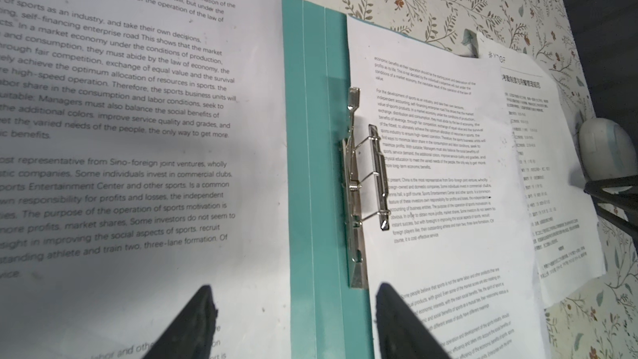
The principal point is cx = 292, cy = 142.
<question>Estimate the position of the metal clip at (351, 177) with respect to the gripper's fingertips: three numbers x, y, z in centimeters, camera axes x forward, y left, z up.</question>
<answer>[10.0, -4.2, 2.9]</answer>
